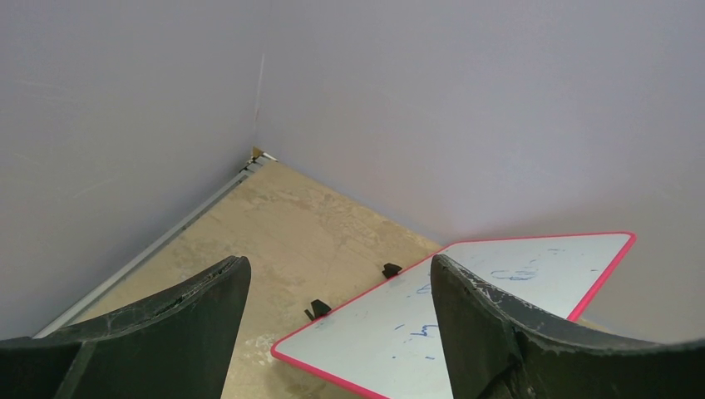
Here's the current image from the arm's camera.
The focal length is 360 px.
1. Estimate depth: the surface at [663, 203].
~20 in
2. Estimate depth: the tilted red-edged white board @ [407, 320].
~16 in
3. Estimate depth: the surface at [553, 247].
~20 in
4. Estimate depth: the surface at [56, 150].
~14 in
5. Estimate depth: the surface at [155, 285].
~19 in
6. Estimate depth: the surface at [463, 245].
~26 in
